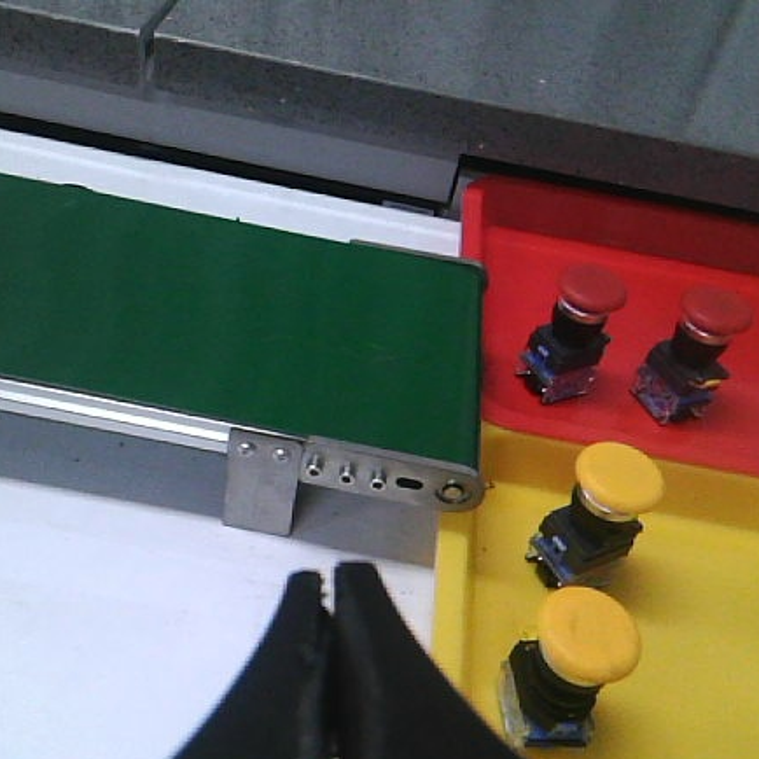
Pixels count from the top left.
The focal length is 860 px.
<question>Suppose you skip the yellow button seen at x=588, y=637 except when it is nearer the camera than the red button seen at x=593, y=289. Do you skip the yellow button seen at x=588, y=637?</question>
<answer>no</answer>
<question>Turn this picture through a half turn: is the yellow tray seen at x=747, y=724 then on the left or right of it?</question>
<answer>left</answer>
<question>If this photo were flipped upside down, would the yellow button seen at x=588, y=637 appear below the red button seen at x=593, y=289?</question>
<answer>no</answer>
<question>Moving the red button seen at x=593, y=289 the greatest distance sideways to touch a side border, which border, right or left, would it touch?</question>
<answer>left</answer>
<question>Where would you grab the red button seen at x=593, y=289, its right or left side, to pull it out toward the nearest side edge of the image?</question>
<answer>right</answer>
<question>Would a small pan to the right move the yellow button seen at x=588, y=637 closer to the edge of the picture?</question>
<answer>no</answer>
